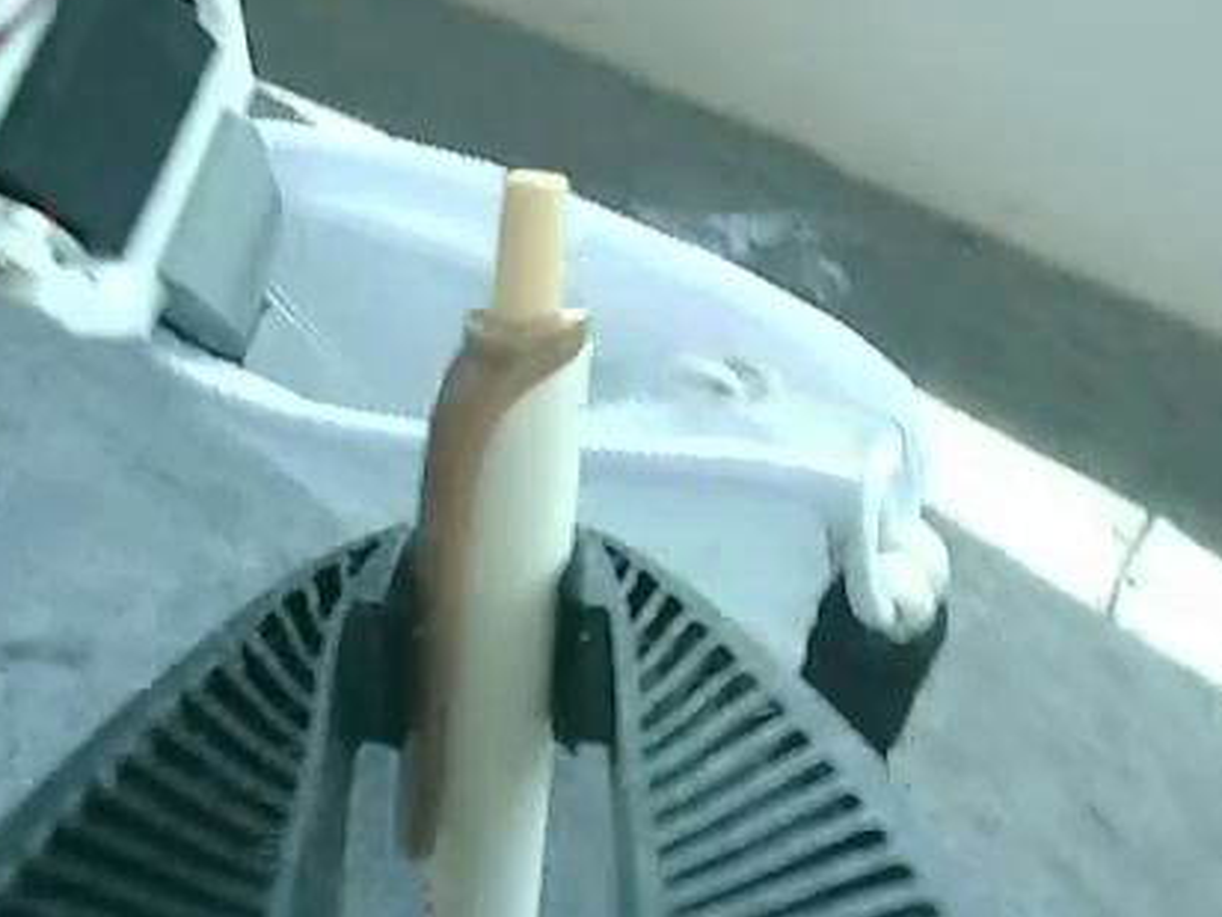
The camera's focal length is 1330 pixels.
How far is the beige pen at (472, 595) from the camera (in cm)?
11.7
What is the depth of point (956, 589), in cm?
38.5
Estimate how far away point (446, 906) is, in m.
0.127
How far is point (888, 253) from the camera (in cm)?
51.2
